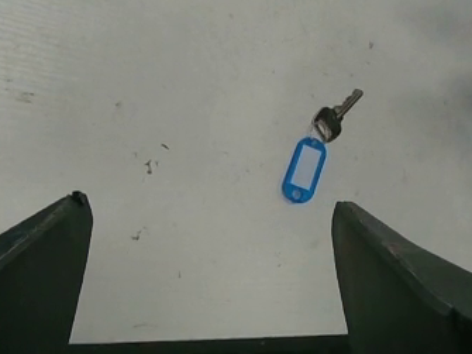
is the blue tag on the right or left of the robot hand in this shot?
right
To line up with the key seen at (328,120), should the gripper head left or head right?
right
